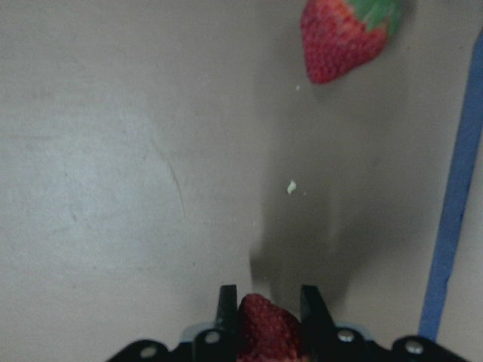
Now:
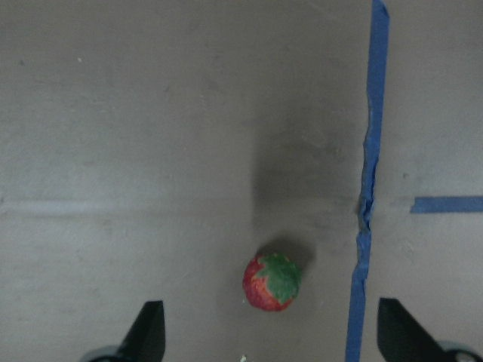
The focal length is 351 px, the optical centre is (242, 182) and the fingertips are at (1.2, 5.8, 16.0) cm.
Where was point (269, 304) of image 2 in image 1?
[347, 31]
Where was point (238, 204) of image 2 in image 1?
out of view
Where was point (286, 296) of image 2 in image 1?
[377, 16]
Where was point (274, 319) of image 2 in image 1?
[341, 120]
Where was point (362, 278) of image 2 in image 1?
out of view
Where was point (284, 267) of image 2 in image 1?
out of view
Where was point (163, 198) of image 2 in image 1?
out of view
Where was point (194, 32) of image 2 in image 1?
out of view
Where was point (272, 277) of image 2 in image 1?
out of view
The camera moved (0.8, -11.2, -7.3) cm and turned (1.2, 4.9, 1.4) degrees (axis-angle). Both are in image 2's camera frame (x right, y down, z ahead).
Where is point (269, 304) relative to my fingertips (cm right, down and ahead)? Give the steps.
Match in image 1: (347, 31)
Lens distortion: small
With the camera's turn undone = (347, 31) rotated by (-1.2, -4.9, -1.4) degrees = (311, 41)
Parallax in y = 41 - 304 = -263 px
Pixels from centre = 41 - 182 = -141 px
Depth = (focal length * move down - pixels from centre * move ahead) / parallax = (351 * (-11.2) - (-141) * (-7.3)) / (-263) = (-3931.2 - 1029.3) / (-263) = -4960.5 / (-263) = 18.9 cm
Right of the camera = (x - centre x) * depth / focal length = (269 - 242) * 18.9 / 351 = 1.5 cm
Down from the camera = (y - centre y) * depth / focal length = (304 - 182) * 18.9 / 351 = 6.6 cm
From the fingertips = (right, down, depth) - fingertips = (1.5, 6.6, 18.9) - (1.2, 5.8, 16.0) = (0.3, 0.8, 2.9) cm
Between the fingers? no
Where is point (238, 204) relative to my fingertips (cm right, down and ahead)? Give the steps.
Match in image 1: out of view, so can't triangulate
Estimated depth ≈ 20.5 cm
Right of the camera = (x - centre x) * depth / focal length = (238 - 242) * 20.5 / 351 = -0.2 cm
Down from the camera = (y - centre y) * depth / focal length = (204 - 182) * 20.5 / 351 = 1.3 cm
From the fingertips = (right, down, depth) - fingertips = (-0.2, 1.3, 20.5) - (1.2, 5.8, 16.0) = (-1.4, -4.5, 4.5) cm
Between the fingers? no
